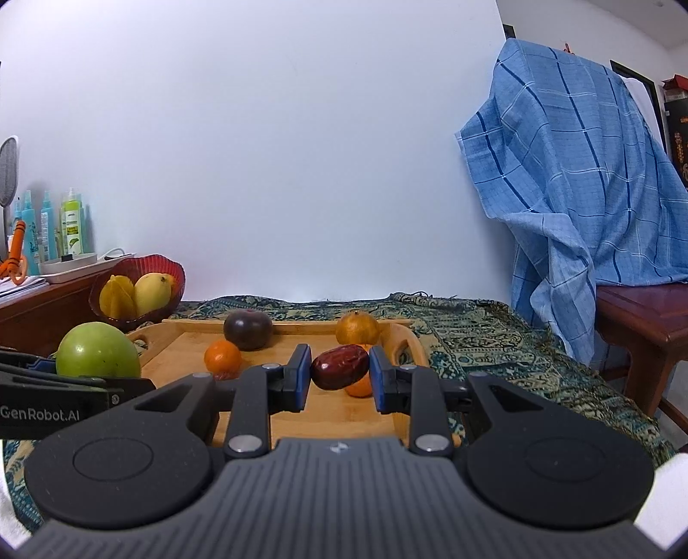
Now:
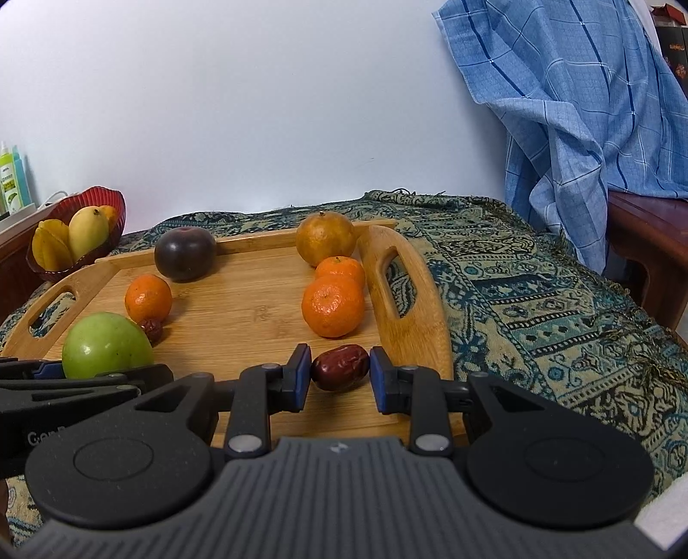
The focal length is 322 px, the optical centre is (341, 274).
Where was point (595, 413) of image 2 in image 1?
hidden
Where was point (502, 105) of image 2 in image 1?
[508, 220]
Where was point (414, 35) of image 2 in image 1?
[439, 153]
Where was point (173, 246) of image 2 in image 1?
[241, 322]
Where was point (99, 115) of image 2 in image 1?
[164, 189]
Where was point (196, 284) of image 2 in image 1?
[255, 353]
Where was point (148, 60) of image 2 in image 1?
[213, 151]
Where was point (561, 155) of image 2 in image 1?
[554, 261]
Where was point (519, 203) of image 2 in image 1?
[523, 303]
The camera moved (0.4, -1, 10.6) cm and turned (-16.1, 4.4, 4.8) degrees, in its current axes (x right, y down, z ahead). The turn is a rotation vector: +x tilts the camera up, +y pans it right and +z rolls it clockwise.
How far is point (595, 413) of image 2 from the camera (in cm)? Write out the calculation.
In image 1: hidden, so can't triangulate
Depth ~ 12.9 cm
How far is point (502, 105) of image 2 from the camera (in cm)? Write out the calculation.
In image 1: (508, 220)
Lens distortion: too large to triangulate
Depth ~ 43.0 cm
